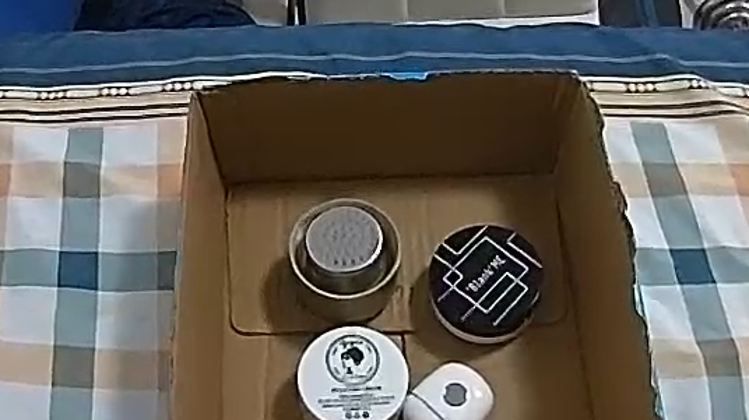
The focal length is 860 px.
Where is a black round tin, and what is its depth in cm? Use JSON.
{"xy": [484, 279], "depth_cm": 55.5}
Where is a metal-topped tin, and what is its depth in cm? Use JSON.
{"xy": [345, 247], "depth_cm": 54.0}
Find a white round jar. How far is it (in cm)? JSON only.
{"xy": [352, 378], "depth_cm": 51.9}
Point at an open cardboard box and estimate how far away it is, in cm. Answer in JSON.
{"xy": [615, 286], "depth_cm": 48.8}
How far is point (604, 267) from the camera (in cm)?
50.5
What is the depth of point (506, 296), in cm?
54.7
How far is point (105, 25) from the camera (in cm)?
105.2
